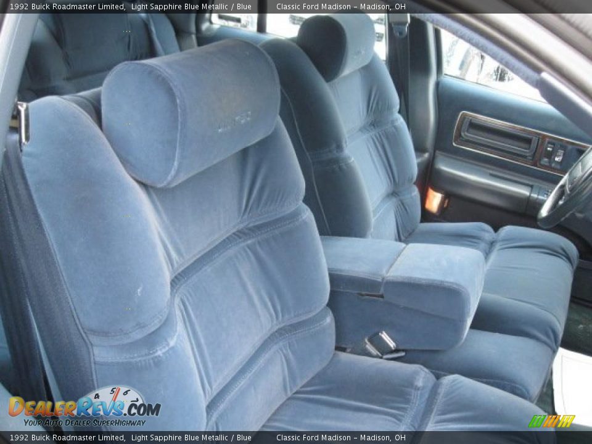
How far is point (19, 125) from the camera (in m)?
0.995
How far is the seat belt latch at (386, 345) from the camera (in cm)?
169.1
